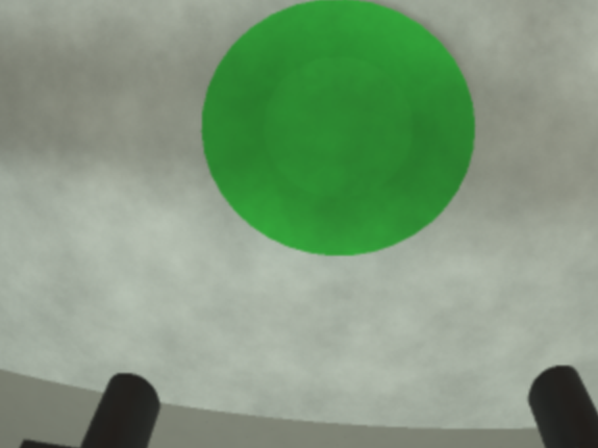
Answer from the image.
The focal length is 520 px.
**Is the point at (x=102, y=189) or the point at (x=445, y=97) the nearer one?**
The closer one is the point at (x=445, y=97).

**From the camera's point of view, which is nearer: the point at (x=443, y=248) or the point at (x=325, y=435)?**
The point at (x=443, y=248), it seems.

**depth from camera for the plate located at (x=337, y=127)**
About 11.7 inches from the camera.

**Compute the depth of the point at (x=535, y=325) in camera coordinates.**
Roughly 14.4 inches.

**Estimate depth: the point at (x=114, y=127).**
12.3 inches, roughly.

